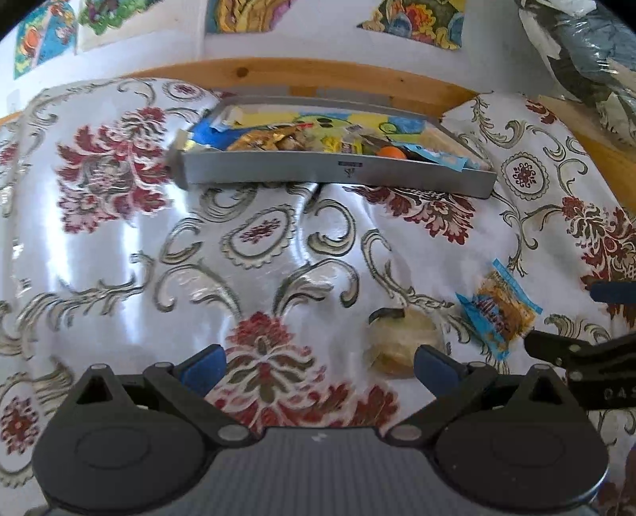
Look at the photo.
1. When you look at this photo, can you tell me which of the two, the surface at <293, 103> or the surface at <305, 142>, is positioned farther away from the camera that took it?
the surface at <293, 103>
2. If I'm looking through this camera, how far away is the surface at <70, 228>? A rough figure will do.
around 187 mm
3. What's the range from the camera to the surface at <234, 40>? A rough figure will do.
around 410 mm
